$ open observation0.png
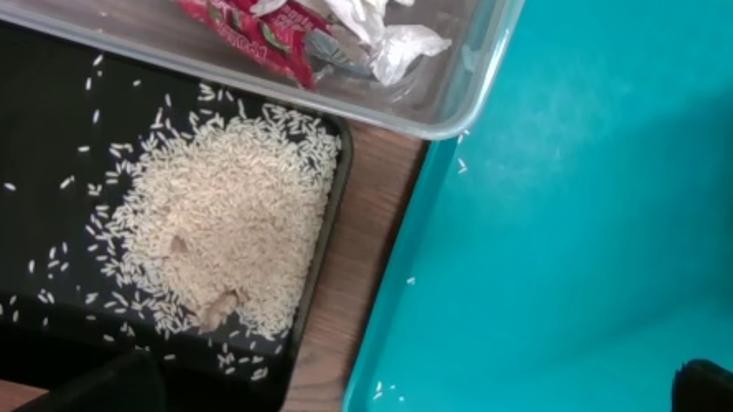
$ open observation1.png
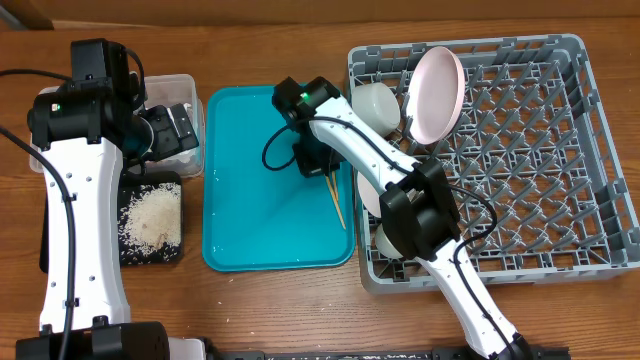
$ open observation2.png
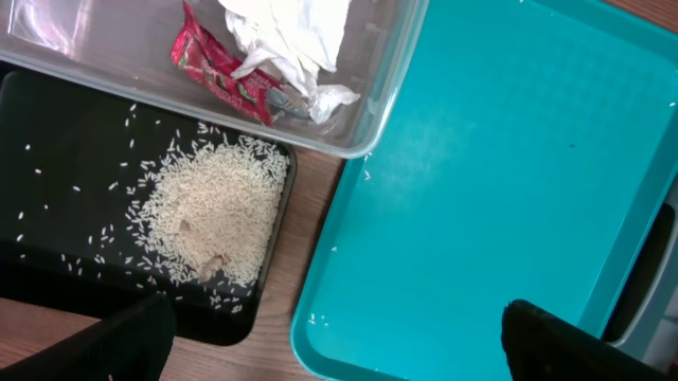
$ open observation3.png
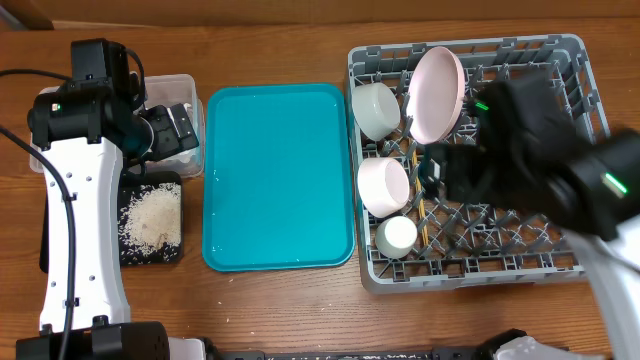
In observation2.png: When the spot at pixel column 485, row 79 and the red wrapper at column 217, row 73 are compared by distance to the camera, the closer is the red wrapper at column 217, row 73.
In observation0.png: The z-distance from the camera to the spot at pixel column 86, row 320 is 0.34 meters.
